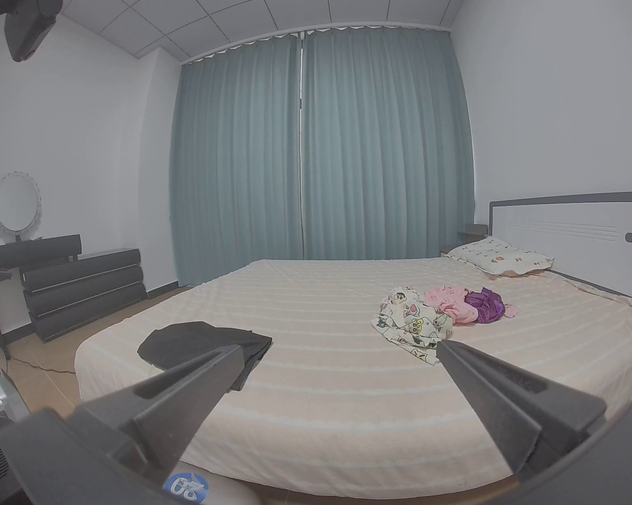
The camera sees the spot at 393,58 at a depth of 156.9 cm.
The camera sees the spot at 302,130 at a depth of 187.4 cm.
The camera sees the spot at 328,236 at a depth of 201.5 cm.
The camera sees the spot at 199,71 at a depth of 194.8 cm.
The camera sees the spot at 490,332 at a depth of 48.1 cm.
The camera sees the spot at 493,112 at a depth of 117.7 cm.
